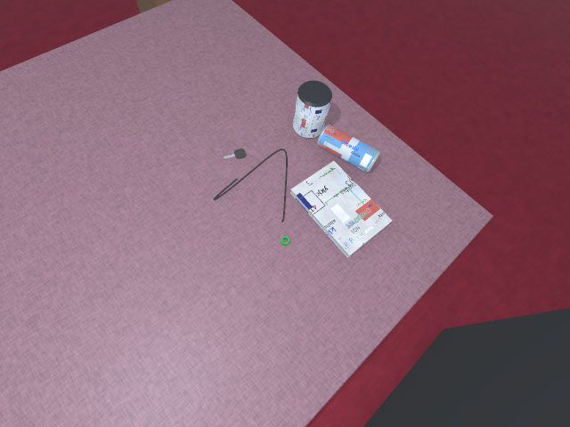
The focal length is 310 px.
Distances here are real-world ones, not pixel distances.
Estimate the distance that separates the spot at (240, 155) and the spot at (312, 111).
18 centimeters.

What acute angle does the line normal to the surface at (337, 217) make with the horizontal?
90°.

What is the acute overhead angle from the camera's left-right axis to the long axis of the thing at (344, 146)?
32°.

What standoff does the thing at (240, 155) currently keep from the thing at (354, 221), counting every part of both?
13 centimeters.

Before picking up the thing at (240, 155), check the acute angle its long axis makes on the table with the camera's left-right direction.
21°.

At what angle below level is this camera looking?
65°.

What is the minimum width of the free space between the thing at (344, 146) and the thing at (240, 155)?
16 centimeters.

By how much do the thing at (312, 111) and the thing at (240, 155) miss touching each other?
13 centimeters.

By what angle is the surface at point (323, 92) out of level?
0°.

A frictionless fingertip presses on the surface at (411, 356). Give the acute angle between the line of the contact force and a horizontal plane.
90°.

